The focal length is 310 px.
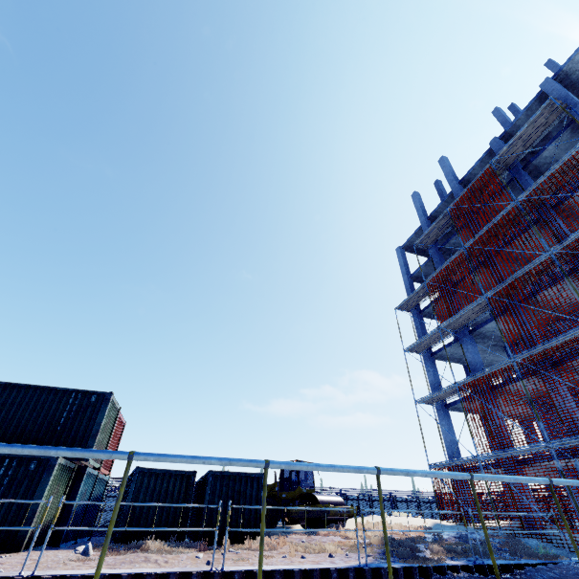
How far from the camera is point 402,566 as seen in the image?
28.4 feet

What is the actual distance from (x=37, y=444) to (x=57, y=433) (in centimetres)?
65

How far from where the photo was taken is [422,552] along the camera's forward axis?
10429 mm

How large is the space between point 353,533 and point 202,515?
6.09m

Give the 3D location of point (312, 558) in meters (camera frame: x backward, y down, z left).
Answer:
(-9.84, 8.72, -0.76)

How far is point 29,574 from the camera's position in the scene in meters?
6.57

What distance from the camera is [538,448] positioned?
46.6 feet

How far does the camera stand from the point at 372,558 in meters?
9.62

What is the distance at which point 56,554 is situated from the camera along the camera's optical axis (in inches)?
348

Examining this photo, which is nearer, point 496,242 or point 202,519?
point 202,519

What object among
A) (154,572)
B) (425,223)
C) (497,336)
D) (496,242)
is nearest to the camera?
(154,572)

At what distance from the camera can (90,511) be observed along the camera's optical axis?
47.1ft

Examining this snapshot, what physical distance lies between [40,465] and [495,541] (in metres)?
17.9

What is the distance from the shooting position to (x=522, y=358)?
50.0 feet

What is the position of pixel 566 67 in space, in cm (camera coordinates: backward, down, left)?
(-1870, -1359, -1697)

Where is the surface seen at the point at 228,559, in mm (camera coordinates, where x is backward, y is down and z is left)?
(-9186, 8141, 1829)

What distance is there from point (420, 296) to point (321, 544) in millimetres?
19273

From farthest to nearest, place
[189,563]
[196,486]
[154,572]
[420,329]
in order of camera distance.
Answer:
[420,329]
[196,486]
[189,563]
[154,572]

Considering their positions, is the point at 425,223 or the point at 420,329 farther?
the point at 425,223

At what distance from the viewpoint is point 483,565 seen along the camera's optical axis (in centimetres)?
911

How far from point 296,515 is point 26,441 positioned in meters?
12.2

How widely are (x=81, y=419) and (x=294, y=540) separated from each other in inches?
379

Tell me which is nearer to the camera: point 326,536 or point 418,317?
point 326,536
